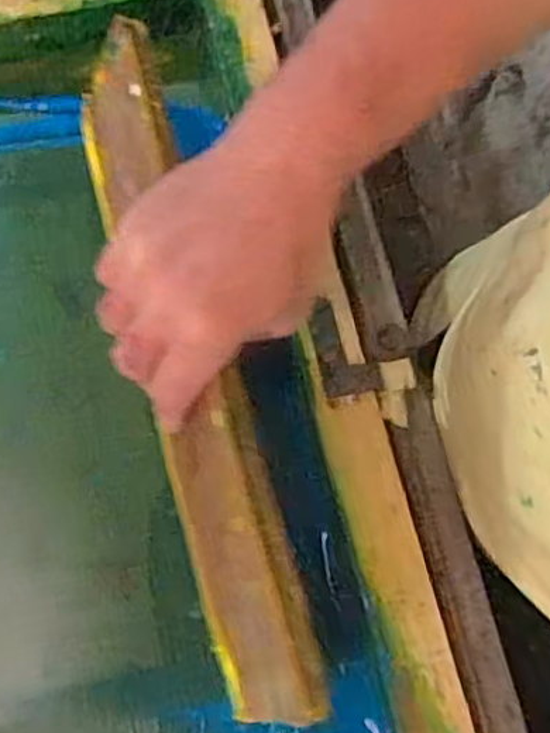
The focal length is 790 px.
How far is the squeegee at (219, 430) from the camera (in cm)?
44.1
